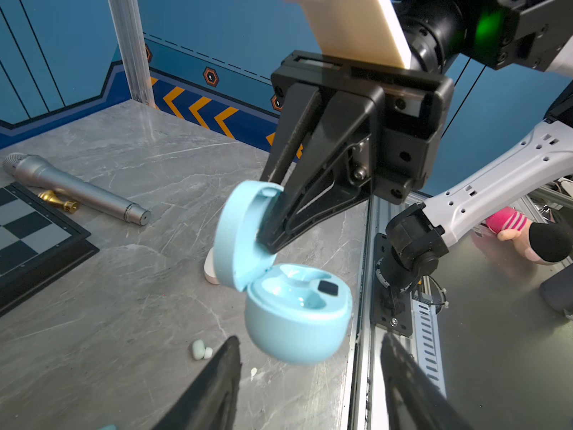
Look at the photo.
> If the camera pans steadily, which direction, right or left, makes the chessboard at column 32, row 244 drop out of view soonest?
Right
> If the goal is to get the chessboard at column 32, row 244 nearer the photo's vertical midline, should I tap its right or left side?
Left
